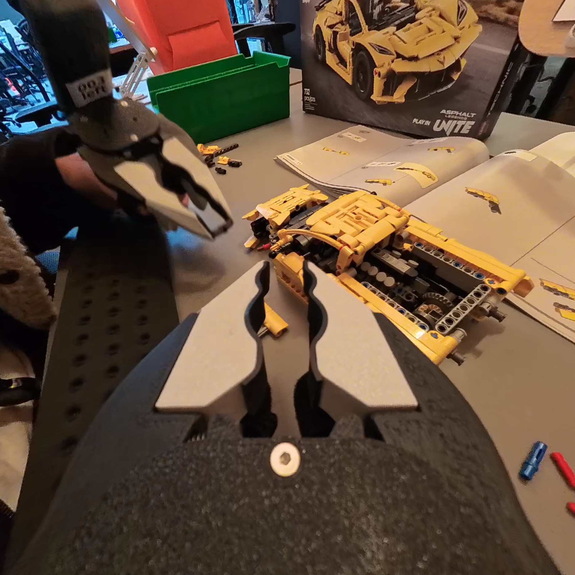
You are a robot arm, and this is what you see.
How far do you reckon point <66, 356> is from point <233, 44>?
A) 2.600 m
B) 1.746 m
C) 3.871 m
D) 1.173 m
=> D
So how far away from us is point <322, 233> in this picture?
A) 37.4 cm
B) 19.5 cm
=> B
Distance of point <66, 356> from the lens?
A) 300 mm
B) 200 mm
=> B
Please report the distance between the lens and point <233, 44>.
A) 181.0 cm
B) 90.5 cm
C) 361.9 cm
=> B
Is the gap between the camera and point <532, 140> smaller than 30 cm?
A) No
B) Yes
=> A
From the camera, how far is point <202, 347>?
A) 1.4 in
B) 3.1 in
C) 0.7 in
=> B
